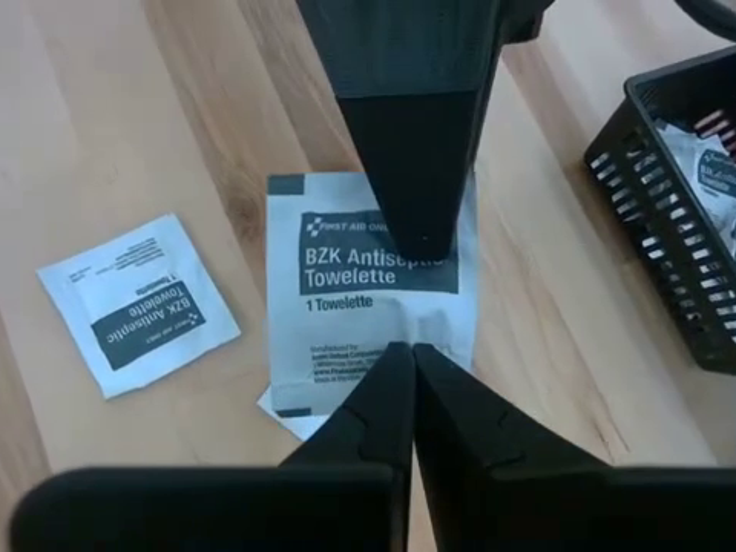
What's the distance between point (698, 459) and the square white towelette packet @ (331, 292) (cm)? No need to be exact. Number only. 23
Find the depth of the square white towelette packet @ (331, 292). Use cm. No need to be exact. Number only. 11
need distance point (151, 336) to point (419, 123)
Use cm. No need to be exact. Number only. 14
